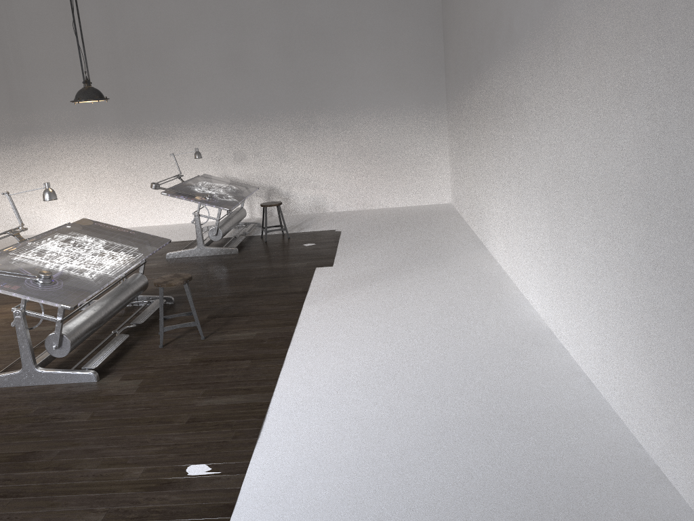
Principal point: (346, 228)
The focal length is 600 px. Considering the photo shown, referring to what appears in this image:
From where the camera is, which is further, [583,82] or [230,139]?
[230,139]

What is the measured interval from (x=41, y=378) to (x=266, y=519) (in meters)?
2.49

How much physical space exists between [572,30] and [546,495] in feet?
8.56

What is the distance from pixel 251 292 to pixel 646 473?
4.16m

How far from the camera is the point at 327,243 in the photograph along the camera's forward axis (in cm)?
810

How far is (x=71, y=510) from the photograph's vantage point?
2913 mm

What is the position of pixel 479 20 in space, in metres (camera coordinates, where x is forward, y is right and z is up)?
(6.57, 1.45, 2.29)

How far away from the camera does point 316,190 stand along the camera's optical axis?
1043cm

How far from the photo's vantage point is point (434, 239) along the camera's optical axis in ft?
25.6

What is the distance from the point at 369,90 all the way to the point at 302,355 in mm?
6459

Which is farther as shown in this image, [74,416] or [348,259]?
[348,259]

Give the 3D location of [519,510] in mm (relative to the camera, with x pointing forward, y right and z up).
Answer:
(2649, 761, -1241)

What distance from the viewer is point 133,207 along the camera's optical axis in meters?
10.6

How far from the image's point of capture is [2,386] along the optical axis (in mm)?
4390

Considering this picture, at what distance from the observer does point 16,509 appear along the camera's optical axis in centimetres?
296

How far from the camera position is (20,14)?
10.0 metres

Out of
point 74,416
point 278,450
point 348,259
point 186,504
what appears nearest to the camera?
point 186,504

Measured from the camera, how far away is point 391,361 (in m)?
4.28

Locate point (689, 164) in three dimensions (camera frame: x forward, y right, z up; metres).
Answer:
(2.38, 1.36, 0.26)

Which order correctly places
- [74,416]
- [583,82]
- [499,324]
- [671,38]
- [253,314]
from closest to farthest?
[671,38], [583,82], [74,416], [499,324], [253,314]

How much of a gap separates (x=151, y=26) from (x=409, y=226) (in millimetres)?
5473

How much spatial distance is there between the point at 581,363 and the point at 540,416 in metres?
0.71

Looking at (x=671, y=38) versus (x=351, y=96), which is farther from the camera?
(x=351, y=96)
